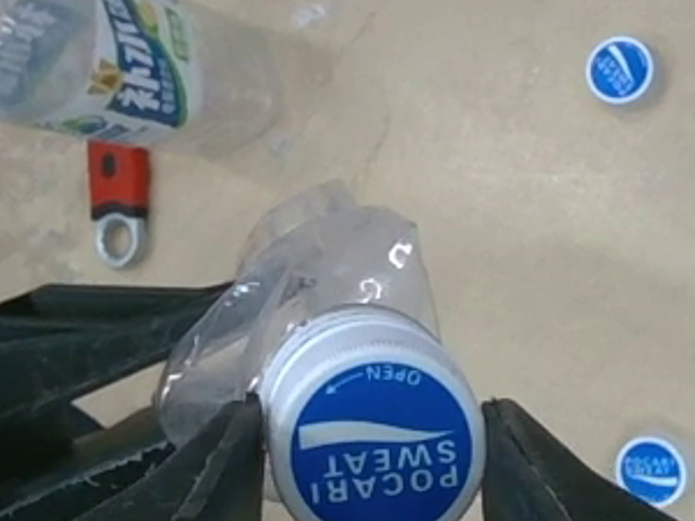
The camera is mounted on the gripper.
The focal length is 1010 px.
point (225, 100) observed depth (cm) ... 47.6
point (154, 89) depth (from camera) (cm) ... 42.5
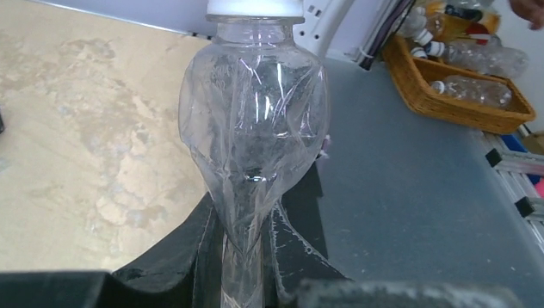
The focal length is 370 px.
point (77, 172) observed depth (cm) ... 44.5
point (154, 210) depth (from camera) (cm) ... 44.8
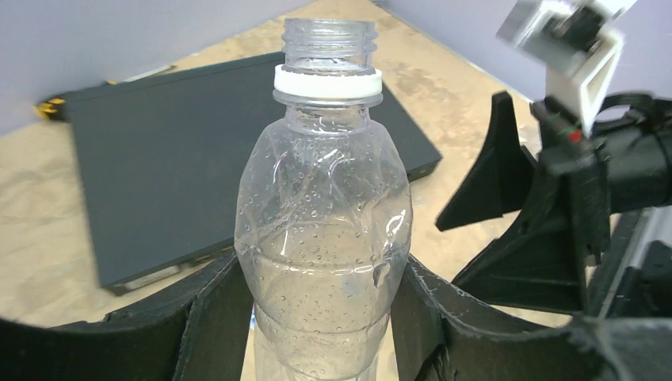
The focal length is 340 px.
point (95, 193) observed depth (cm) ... 38.6
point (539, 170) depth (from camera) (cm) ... 17.5
